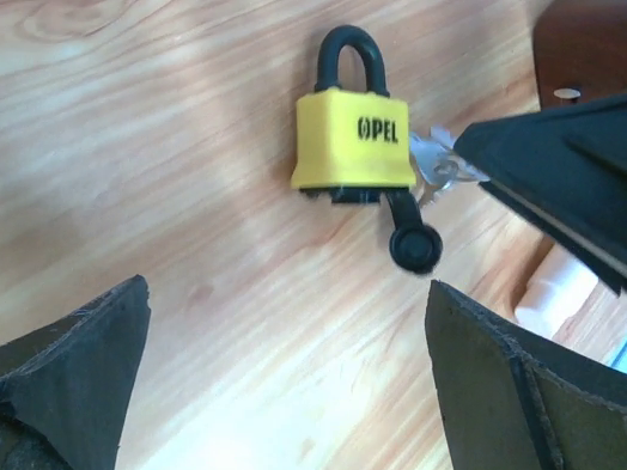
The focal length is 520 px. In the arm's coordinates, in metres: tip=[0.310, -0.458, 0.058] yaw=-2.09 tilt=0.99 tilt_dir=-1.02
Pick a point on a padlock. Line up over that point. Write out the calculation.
Padlock: pixel (354, 166)
Spot straight below the gripper: (209, 272)
Offset right in the picture ≈ 0.041 m
Offset up in the picture ≈ 0.039 m
Picture right, in the arm's axes = (cos(yaw), sin(yaw)) = (cos(-2.09), sin(-2.09)) = (-0.496, -0.868)
Picture up, in the arm's axes = (-sin(yaw), cos(yaw)) = (0.868, -0.496)
Move = offset right · picture right + offset up · picture up = 0.041 · (-0.496, -0.868) + 0.039 · (0.868, -0.496) = (0.014, -0.055) m
Target = tip + move = (0.310, -0.458) + (0.014, -0.055) = (0.324, -0.513) m
Distance to move = √(0.014² + (-0.055)²) = 0.057 m
Lined up to begin with (within 0.02 m)? 0.057 ≥ 0.02, so no
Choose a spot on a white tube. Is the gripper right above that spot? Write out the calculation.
White tube: pixel (562, 284)
Spot straight below the gripper: (209, 272)
Offset right in the picture ≈ 0.219 m
Offset up in the picture ≈ -0.021 m
Picture right, in the arm's axes = (cos(yaw), sin(yaw)) = (cos(-2.09), sin(-2.09)) = (-0.496, -0.868)
Picture up, in the arm's axes = (-sin(yaw), cos(yaw)) = (0.868, -0.496)
Move = offset right · picture right + offset up · picture up = 0.219 · (-0.496, -0.868) + (-0.021) · (0.868, -0.496) = (-0.127, -0.180) m
Target = tip + move = (0.310, -0.458) + (-0.127, -0.180) = (0.183, -0.638) m
Distance to move = √((-0.127)² + (-0.180)²) = 0.220 m
Lined up (within 0.02 m)? 0.220 ≥ 0.02, so no
